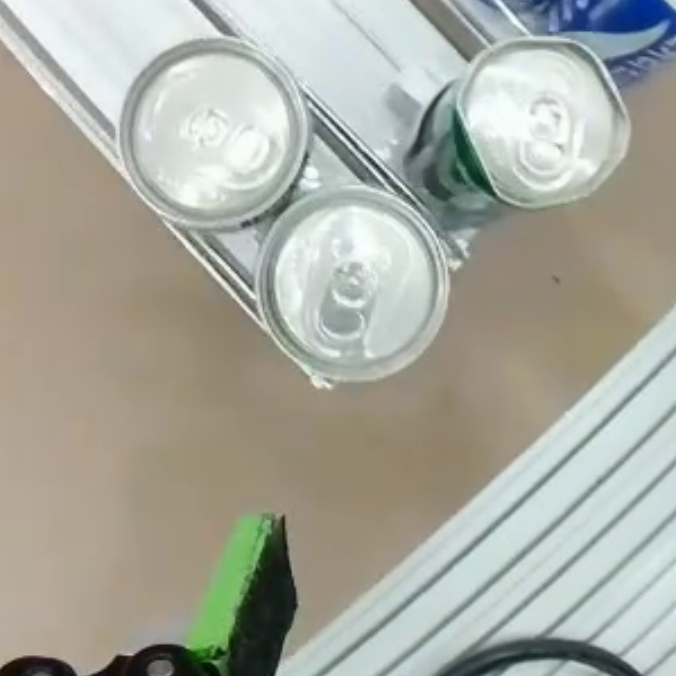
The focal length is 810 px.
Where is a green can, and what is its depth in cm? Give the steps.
Pixel: (527, 132)
Endpoints: (462, 76), (582, 196)
Size in the image = sqrt((582 - 462)^2 + (196 - 76)^2) = 170 px
Actual size: about 5.0 cm
Depth = focal length * actual size / size in the image = 810 * 5.0 / 170 = 23.8 cm
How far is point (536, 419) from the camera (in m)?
0.386
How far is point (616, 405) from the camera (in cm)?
53.9
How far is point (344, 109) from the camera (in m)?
0.359
